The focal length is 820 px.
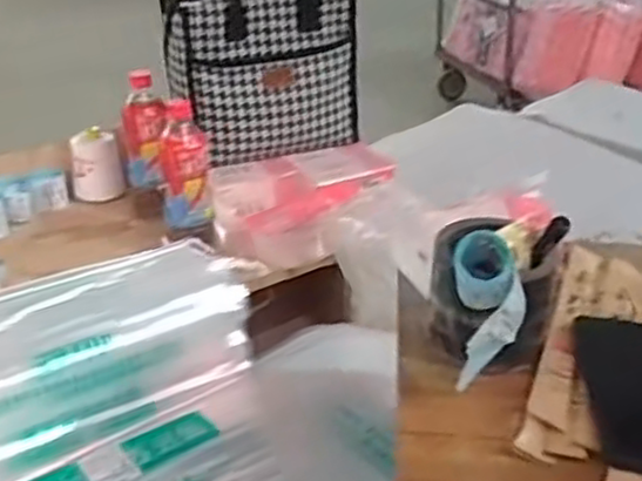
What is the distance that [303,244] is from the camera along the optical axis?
1178 mm

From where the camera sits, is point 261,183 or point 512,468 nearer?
point 512,468

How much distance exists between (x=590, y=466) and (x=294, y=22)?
2.780ft

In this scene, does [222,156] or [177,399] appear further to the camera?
[222,156]

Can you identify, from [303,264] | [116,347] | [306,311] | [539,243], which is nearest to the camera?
[539,243]

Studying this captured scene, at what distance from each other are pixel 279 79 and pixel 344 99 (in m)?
0.106

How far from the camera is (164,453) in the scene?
3.152 ft

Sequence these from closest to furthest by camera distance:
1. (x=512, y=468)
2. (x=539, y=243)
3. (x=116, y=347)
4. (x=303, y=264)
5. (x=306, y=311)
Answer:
(x=512, y=468)
(x=539, y=243)
(x=116, y=347)
(x=303, y=264)
(x=306, y=311)

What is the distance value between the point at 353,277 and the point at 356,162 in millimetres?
174

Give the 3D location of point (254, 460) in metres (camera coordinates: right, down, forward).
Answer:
(-0.077, 0.254, 0.950)

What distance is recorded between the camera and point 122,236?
49.94 inches

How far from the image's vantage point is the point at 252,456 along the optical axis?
953mm

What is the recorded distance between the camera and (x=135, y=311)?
101.7 cm

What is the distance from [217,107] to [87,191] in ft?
0.909

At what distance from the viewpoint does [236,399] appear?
3.758 feet

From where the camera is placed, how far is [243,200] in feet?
3.964

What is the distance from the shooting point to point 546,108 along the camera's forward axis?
2.624m

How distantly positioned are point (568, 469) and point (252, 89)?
2.641 feet

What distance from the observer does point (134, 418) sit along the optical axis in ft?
3.322

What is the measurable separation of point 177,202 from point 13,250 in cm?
27.4

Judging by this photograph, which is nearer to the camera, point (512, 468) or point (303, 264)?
point (512, 468)

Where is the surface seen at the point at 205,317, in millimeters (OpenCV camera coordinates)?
(-144, 96, 1033)

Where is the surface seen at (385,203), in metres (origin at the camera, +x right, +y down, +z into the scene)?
(0.092, -0.053, 1.162)
